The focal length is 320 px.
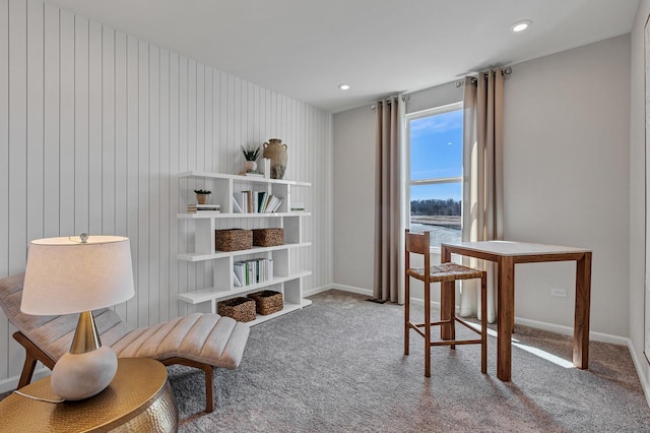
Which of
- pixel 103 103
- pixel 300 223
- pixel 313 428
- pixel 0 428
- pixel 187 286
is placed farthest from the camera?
pixel 300 223

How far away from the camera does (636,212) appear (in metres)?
2.23

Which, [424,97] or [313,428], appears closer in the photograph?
[313,428]

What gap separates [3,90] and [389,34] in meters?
2.66

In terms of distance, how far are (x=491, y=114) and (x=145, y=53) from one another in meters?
3.16

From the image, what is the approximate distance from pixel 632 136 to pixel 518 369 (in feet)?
6.42

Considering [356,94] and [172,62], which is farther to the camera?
[356,94]

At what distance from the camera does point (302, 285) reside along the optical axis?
3.77 meters

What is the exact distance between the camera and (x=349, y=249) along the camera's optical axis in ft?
14.4

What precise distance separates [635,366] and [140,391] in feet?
9.97

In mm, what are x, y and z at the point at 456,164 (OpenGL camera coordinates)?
(1474, 586, -3545)

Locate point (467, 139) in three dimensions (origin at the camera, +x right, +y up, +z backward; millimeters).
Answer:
(1473, 792, -3266)

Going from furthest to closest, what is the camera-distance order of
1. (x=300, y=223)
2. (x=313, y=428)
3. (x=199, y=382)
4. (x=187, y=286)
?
1. (x=300, y=223)
2. (x=187, y=286)
3. (x=199, y=382)
4. (x=313, y=428)

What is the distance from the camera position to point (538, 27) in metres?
2.44

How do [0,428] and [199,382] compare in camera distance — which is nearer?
[0,428]

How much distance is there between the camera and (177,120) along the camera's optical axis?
2848 mm

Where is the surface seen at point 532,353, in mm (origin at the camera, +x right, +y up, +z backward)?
(1592, -1047, -2424)

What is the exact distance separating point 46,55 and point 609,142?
4250mm

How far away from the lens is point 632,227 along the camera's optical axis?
2.39 meters

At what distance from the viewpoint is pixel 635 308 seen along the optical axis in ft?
7.44

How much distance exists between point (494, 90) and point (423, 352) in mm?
2526

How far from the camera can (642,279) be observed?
202 cm

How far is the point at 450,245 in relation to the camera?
8.40 ft
